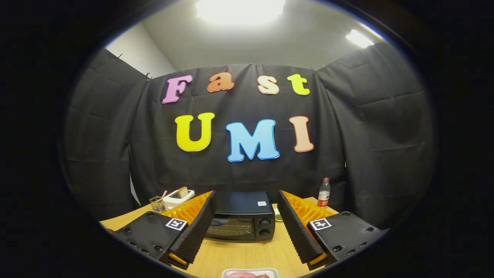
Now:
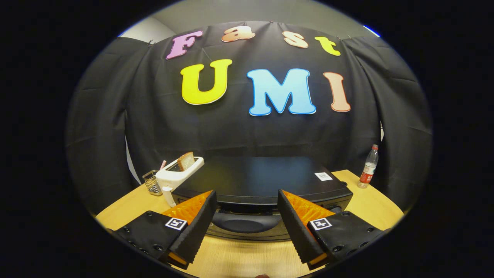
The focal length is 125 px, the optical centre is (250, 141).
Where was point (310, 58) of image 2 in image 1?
[279, 104]
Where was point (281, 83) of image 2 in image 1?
[251, 134]
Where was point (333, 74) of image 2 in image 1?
[298, 117]
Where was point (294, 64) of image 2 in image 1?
[264, 114]
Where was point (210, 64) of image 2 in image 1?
[198, 116]
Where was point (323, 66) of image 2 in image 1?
[290, 110]
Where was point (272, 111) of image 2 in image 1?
[245, 158]
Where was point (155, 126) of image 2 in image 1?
[156, 162]
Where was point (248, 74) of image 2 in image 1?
[227, 127]
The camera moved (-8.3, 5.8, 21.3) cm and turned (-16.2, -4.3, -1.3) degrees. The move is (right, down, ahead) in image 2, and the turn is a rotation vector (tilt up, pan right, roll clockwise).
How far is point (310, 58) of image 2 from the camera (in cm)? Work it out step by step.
Same point in image 1: (279, 104)
Lens distortion: too large to triangulate
Estimated depth ≈ 50.8 cm
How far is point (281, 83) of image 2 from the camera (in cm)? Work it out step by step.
Same point in image 1: (251, 134)
Lens distortion: too large to triangulate
Estimated depth ≈ 54.7 cm
